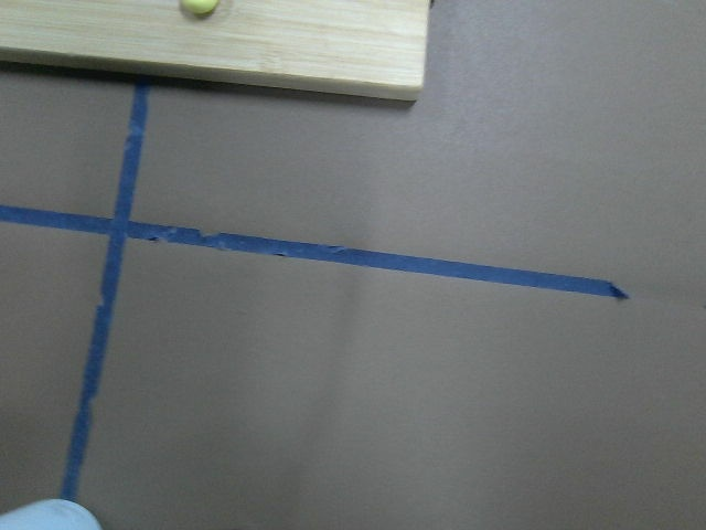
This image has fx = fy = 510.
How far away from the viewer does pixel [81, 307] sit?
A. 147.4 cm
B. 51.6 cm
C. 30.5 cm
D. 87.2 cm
C
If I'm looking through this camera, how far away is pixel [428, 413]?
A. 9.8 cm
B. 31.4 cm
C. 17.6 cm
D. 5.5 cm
B
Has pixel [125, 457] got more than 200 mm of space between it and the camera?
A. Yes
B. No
A
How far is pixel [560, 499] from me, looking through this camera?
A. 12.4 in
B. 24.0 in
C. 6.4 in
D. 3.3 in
A
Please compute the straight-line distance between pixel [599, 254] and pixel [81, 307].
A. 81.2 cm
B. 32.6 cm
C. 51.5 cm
B
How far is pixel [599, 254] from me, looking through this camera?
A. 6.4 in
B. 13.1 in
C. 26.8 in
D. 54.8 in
B
